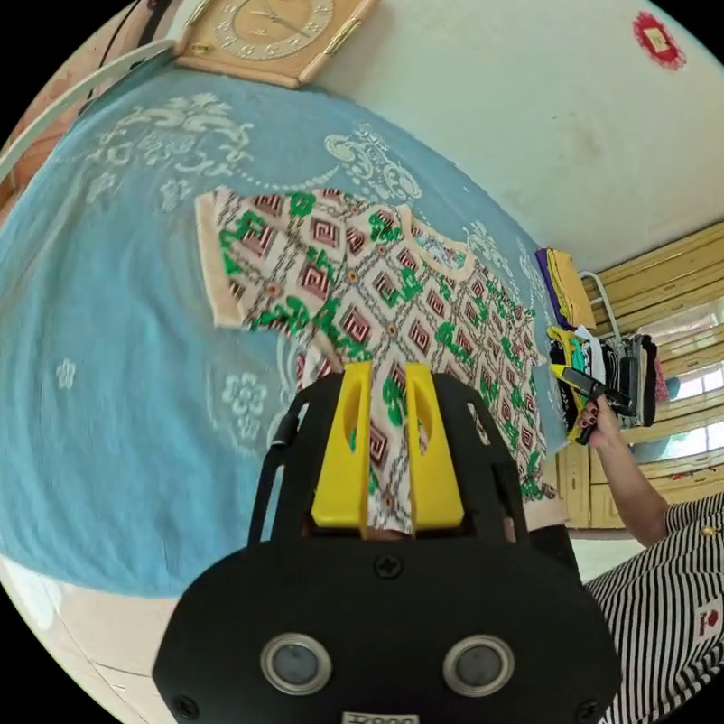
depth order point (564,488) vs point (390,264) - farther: Point (564,488)
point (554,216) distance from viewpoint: 91.4 centimeters
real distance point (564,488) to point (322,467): 222.4 centimeters
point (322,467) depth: 7.4 centimeters
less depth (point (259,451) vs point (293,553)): Point (293,553)
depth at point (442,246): 49.3 centimeters
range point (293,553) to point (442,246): 56.5 centimeters
